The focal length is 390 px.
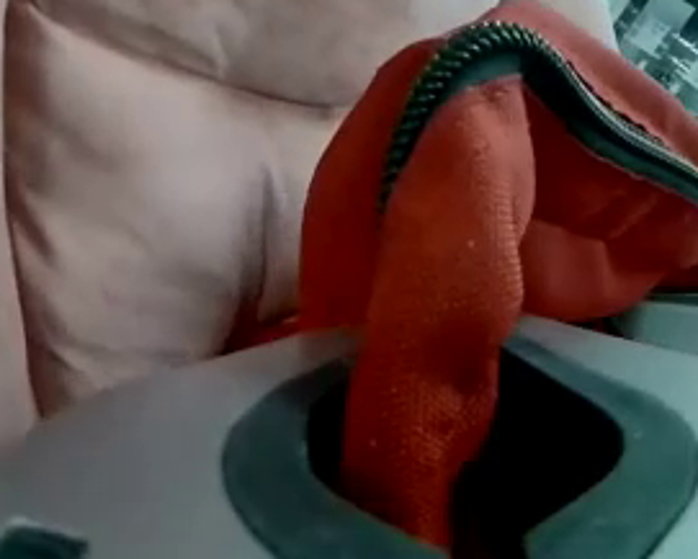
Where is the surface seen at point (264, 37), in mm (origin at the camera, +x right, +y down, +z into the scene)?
(-44, -106, 157)

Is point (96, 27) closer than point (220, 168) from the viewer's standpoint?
Yes

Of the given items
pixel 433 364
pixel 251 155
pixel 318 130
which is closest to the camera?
pixel 433 364

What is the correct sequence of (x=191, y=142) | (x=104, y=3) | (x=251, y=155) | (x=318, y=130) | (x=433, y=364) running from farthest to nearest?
1. (x=318, y=130)
2. (x=251, y=155)
3. (x=191, y=142)
4. (x=104, y=3)
5. (x=433, y=364)

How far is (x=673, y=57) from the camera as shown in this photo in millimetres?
2918

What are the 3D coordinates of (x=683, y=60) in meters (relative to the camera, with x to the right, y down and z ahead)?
(3.776, -2.193, 2.859)

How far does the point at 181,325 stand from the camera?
0.614 feet

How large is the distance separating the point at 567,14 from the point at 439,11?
193 mm

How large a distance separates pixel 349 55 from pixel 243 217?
10.4cm

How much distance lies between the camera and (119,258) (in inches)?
6.13

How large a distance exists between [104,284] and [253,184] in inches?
3.26

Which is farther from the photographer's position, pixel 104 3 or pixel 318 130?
pixel 318 130

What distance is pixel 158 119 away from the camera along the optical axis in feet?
0.488

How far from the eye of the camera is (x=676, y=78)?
3.006 meters

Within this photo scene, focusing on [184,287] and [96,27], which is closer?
[96,27]

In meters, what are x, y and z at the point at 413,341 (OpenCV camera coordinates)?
(0.014, 0.014, 0.091)

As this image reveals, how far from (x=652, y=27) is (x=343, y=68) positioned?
16.702 ft

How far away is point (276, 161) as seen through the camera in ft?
0.673

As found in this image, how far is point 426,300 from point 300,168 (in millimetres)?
151

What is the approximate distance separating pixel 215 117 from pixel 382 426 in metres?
0.148

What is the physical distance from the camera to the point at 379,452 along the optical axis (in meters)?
0.093

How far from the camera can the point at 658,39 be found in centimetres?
293.2

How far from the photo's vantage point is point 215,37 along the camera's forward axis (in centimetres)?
14.5
